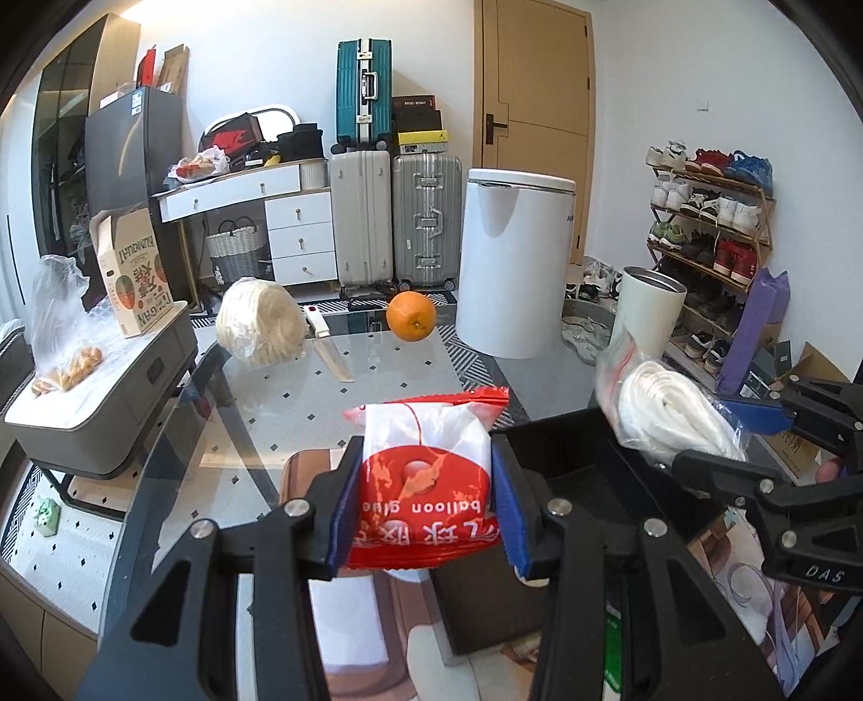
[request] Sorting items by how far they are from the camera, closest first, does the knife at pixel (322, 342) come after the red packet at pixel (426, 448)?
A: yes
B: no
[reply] A: yes
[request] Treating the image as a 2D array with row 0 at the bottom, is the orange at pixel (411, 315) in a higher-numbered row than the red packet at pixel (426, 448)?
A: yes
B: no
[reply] A: yes
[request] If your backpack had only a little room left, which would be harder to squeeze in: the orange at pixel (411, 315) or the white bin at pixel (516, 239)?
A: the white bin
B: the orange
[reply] A: the white bin
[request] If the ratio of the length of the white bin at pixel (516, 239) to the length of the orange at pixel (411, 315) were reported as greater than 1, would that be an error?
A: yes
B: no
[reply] B: no
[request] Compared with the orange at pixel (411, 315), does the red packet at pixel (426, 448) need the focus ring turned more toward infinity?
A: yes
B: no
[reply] B: no
